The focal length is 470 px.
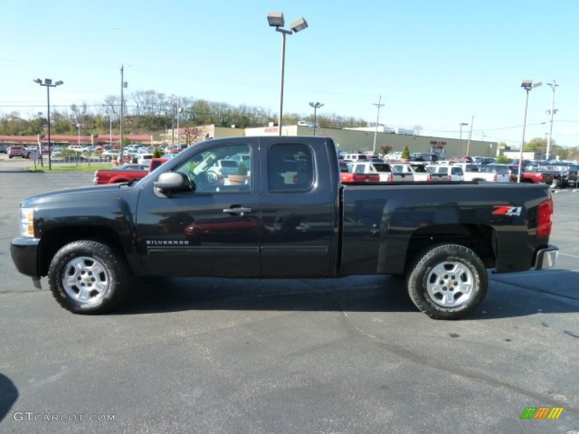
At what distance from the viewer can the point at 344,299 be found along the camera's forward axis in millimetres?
5727

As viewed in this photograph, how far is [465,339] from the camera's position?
4.52 meters

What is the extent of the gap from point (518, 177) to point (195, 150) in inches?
1044

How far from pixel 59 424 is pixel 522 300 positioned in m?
5.16

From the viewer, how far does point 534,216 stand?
4.96 meters

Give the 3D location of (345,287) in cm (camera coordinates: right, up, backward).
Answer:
(74, -94, -621)

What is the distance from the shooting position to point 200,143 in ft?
16.5

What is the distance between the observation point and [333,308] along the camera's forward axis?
211 inches

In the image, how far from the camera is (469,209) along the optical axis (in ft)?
16.0

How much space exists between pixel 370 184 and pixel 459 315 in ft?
5.77

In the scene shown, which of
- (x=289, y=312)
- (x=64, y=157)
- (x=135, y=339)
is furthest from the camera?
(x=64, y=157)

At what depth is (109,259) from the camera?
4.94 meters

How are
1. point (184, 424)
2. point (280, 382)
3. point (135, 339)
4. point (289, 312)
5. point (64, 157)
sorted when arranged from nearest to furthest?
point (184, 424), point (280, 382), point (135, 339), point (289, 312), point (64, 157)

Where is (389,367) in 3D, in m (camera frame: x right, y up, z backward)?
(0.83, -1.24, -3.87)

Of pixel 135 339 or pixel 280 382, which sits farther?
pixel 135 339

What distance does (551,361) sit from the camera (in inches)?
159

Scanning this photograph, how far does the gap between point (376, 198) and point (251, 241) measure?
1.36 meters

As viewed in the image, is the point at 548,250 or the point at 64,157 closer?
the point at 548,250

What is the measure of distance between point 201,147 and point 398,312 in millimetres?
2843

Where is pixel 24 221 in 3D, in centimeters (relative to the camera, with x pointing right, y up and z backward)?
(-281, -4, -498)

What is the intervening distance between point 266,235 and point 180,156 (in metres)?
1.26

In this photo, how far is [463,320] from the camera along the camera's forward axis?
506 cm
